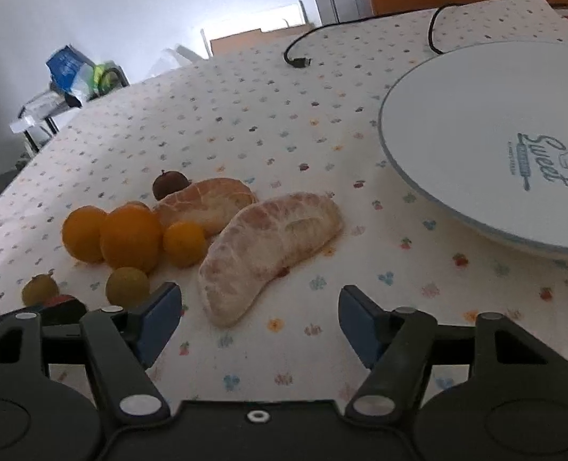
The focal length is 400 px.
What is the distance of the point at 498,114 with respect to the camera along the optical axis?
23.2cm

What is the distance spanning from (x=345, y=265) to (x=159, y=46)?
182.1 cm

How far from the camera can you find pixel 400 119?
8.55 inches

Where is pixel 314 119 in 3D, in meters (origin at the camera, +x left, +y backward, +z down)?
(-0.024, -0.306, -0.087)

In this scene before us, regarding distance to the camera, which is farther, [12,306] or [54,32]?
[54,32]

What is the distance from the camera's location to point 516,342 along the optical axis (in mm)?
76

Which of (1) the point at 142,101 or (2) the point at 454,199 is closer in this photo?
(2) the point at 454,199

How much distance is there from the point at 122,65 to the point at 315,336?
6.443 feet

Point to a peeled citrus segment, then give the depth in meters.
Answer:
[269,249], 0.204 meters

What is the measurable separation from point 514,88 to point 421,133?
0.322 ft

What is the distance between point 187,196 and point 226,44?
5.154 feet

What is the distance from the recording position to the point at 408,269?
18.3 cm

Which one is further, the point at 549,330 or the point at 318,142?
the point at 318,142

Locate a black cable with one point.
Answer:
(300, 62)

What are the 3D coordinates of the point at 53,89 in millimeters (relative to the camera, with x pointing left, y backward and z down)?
(1192, -1710, -715)

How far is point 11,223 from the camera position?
0.338 metres

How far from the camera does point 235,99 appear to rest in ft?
1.230

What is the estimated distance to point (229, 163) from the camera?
0.293m

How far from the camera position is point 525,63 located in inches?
9.26
